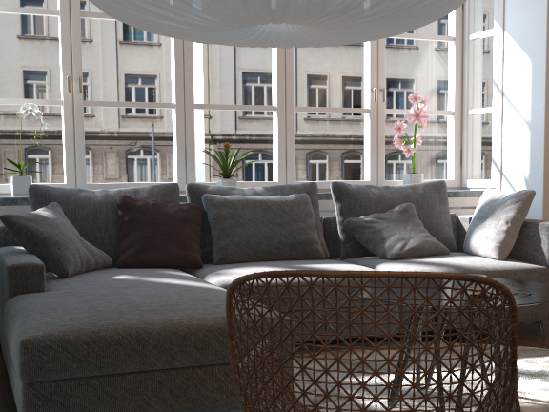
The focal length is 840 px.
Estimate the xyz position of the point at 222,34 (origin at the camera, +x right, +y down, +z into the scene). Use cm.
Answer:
(-19, -64, 323)

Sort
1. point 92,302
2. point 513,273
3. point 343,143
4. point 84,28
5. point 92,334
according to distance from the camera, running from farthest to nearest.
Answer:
point 84,28 → point 343,143 → point 513,273 → point 92,302 → point 92,334

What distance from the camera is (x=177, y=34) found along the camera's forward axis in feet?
10.7

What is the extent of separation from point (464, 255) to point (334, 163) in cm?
5011

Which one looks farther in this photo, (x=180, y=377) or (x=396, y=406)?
(x=396, y=406)

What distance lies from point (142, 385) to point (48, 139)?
191ft

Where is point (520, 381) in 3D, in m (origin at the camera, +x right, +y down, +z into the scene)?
(1.09, 0.77, 3.64)

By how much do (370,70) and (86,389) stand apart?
3691 millimetres

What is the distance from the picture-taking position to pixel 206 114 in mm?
56169

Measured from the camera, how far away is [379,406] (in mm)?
3271

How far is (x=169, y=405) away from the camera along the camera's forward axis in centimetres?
293

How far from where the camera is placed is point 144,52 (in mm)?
58637

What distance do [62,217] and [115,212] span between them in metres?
0.34

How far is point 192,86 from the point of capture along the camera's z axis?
5478mm

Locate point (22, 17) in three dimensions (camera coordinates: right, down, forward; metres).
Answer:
(-16.97, -12.63, 58.81)

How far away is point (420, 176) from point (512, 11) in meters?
1.24

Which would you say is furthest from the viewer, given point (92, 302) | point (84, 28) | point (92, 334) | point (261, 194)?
point (84, 28)

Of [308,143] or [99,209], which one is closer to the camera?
[99,209]

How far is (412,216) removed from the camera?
5153mm

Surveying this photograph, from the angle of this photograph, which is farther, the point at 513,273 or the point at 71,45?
the point at 71,45

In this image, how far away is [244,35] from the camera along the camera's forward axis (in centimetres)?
330

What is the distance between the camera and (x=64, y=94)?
5.21 meters

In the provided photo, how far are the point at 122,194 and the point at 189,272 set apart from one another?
1.91 feet
